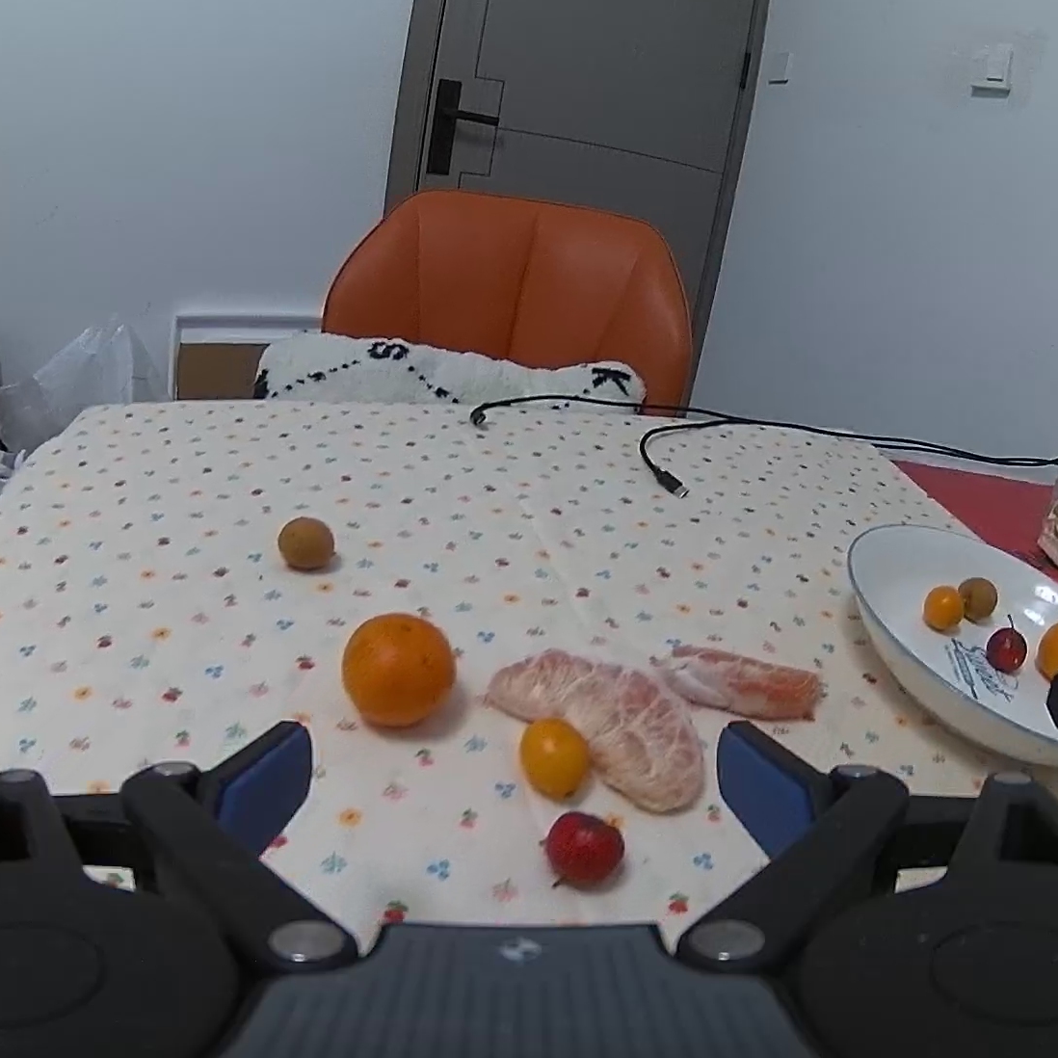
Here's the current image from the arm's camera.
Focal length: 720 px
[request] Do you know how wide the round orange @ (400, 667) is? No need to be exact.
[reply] 4 centimetres.
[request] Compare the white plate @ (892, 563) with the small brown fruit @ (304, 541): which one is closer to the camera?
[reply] The small brown fruit.
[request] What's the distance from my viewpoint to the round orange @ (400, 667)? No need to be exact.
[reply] 24 centimetres.
